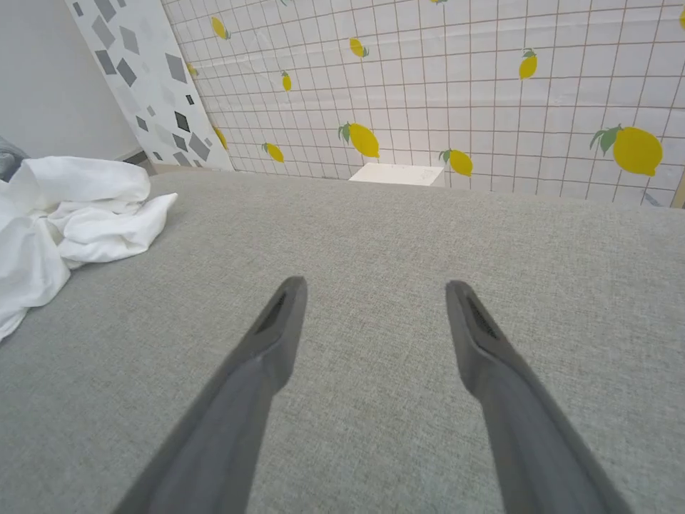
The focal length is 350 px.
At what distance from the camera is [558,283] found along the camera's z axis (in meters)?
0.19

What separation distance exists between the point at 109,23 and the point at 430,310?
4.879ft

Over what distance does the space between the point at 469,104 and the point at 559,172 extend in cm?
22.9

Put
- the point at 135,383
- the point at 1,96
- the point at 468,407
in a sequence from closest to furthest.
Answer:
the point at 468,407, the point at 135,383, the point at 1,96

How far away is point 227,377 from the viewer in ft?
0.25

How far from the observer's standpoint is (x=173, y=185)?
471mm

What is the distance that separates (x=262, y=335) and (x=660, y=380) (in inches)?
6.37

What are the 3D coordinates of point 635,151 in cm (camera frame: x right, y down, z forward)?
(52.7, -19.0, 59.3)

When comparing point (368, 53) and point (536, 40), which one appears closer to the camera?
point (536, 40)

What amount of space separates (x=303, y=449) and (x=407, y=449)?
4.4 cm

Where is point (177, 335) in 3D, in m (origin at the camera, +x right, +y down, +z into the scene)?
(-0.102, 0.049, 0.224)

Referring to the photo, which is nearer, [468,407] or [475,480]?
[475,480]

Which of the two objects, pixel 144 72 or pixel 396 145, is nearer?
pixel 396 145

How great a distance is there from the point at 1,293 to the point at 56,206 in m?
0.09

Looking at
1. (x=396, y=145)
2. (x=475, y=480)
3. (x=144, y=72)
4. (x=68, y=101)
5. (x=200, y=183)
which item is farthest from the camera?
(x=68, y=101)

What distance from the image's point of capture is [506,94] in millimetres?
660

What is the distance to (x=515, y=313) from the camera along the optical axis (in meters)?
0.18

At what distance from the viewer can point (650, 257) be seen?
19.3 centimetres

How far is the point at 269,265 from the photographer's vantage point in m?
0.26

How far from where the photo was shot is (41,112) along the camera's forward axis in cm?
153.9

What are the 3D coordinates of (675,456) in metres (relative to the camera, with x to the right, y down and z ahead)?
(0.118, 0.071, 0.113)

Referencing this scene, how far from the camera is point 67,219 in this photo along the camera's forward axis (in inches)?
12.38

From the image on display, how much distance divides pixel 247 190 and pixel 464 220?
25.0 cm
